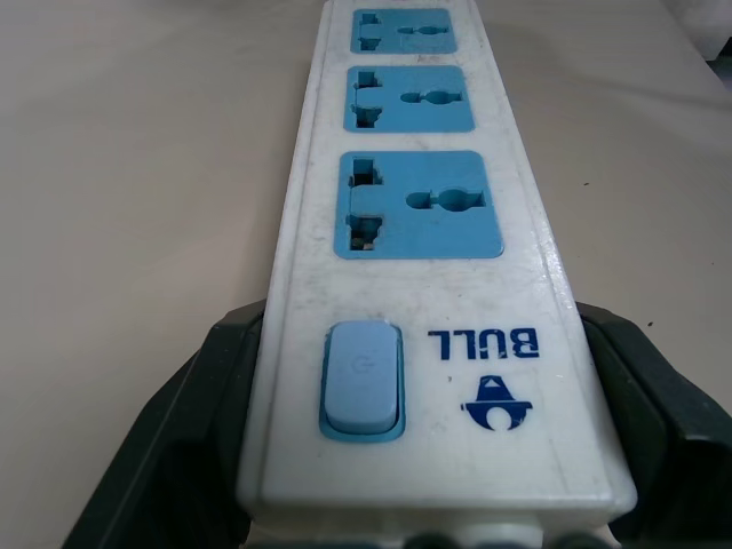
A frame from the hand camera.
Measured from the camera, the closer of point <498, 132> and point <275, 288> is point <275, 288>.
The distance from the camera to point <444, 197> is 9.7 cm.
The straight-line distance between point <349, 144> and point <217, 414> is 6.9 cm.
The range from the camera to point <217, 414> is 6.2 cm.
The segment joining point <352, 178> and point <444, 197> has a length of 2.1 cm.
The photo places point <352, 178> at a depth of 10.1 cm.
